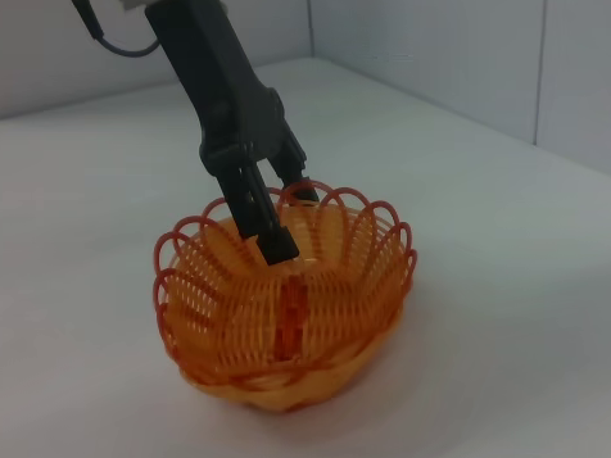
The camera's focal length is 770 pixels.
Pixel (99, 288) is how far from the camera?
20.0 in
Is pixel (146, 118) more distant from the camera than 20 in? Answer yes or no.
yes
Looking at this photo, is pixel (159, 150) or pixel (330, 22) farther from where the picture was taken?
pixel (330, 22)
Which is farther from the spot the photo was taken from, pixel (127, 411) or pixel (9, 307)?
pixel (9, 307)
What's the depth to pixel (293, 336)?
15.7 in
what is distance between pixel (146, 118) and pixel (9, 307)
14.3 in
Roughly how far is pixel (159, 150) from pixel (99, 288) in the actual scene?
9.6 in
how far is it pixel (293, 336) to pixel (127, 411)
3.5 in
